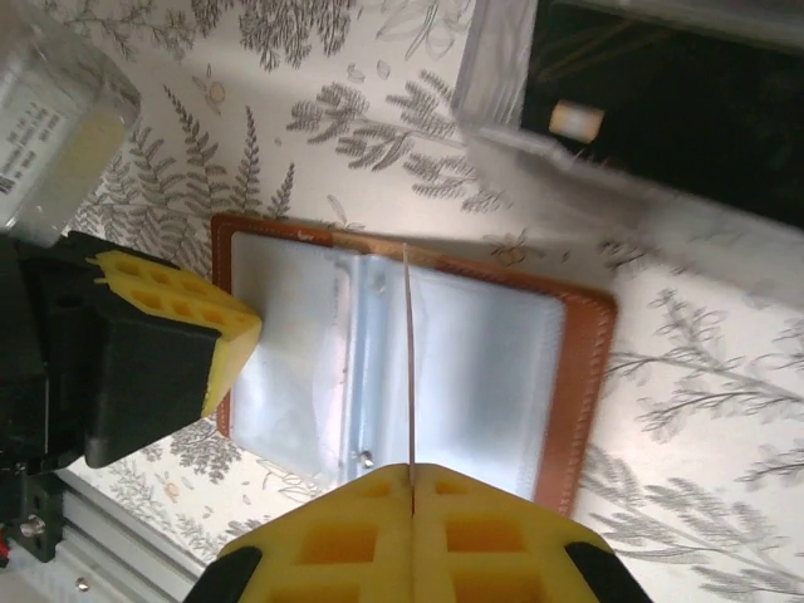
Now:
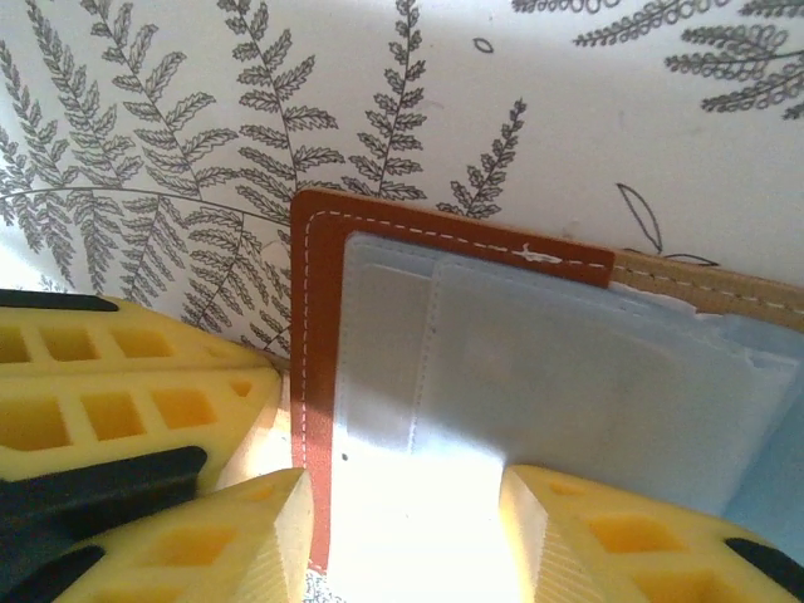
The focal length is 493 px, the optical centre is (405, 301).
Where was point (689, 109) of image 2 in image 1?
[345, 167]
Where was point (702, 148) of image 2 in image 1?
[351, 181]
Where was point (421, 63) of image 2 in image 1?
[257, 147]
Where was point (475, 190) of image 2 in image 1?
[280, 200]
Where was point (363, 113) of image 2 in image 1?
[237, 167]
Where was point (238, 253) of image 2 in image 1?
[184, 235]
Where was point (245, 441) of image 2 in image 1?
moved
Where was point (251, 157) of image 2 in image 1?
[191, 187]
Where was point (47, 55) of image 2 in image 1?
hidden
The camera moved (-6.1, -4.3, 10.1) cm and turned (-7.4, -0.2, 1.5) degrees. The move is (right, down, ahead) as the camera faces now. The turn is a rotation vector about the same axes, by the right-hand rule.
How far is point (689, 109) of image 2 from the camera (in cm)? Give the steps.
In image 1: (345, 167)
Lens distortion: small
Without the rotation = (345, 167) rotated by (7.4, 0.2, -1.5) degrees = (340, 98)
Parallax in x = 340 − 689 = -349 px
Pixels from centre = 340 − 405 = -65 px
Depth = (focal length × move right − pixels from centre × move ahead) / parallax = (493 × (-6.1) − (-65) × 10.1) / (-349) = (-3007.3 − (-656.5)) / (-349) = -2350.8 / (-349) = 6.7 cm
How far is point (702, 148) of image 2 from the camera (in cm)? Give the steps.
In image 1: (351, 181)
Lens distortion: small
Without the rotation = (351, 181) rotated by (7.4, 0.2, -1.5) degrees = (346, 113)
Parallax in x = 346 − 702 = -356 px
Pixels from centre = 346 − 405 = -59 px
Depth = (focal length × move right − pixels from centre × move ahead) / parallax = (493 × (-6.1) − (-59) × 10.1) / (-356) = (-3007.3 − (-595.9)) / (-356) = -2411.4 / (-356) = 6.8 cm
